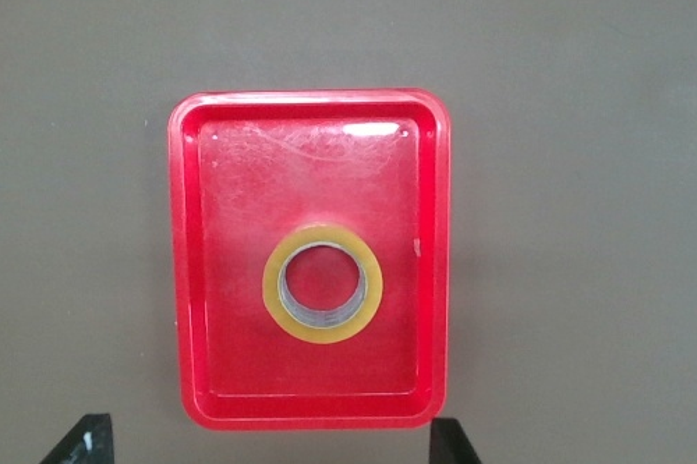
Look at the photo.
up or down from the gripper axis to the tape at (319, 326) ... down
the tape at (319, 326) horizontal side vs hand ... right
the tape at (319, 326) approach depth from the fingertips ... 34.4cm
